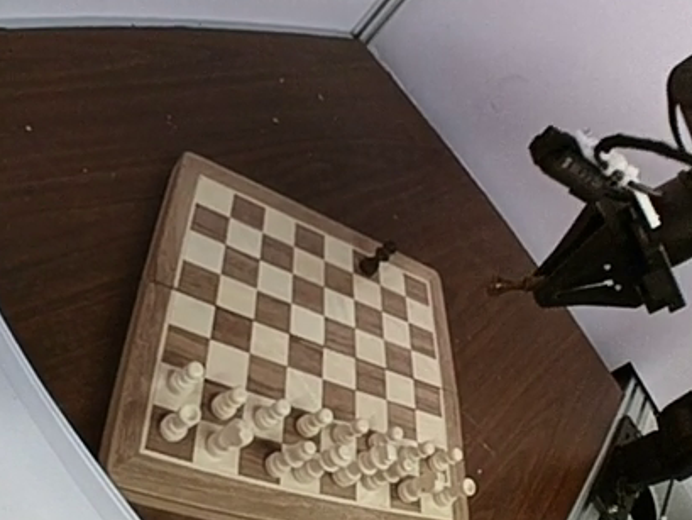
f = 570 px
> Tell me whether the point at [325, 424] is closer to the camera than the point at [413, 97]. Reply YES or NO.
YES
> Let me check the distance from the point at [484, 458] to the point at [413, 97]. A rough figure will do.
A string stretched from the point at [484, 458] to the point at [413, 97] would measure 64cm.
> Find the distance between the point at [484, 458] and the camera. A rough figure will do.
From the viewpoint of this photo, the point at [484, 458] is 51cm away.
